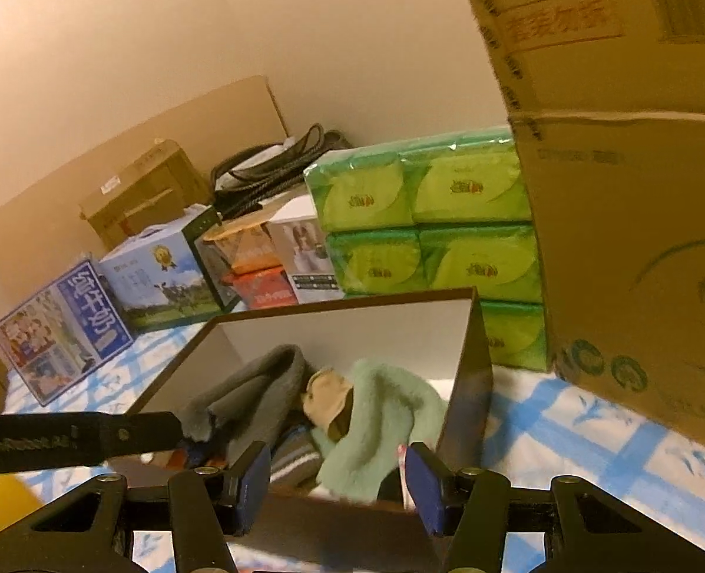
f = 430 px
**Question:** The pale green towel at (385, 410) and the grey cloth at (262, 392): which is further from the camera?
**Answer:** grey cloth

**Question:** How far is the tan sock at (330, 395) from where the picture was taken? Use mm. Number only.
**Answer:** 429

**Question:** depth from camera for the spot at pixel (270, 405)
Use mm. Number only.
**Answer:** 446

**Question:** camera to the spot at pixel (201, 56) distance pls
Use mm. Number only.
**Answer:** 1599

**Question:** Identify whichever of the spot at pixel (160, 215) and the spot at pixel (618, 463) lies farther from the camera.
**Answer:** spot at pixel (160, 215)

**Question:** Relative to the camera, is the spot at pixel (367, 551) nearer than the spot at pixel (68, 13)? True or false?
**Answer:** true

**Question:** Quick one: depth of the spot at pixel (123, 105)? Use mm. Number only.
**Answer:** 1479

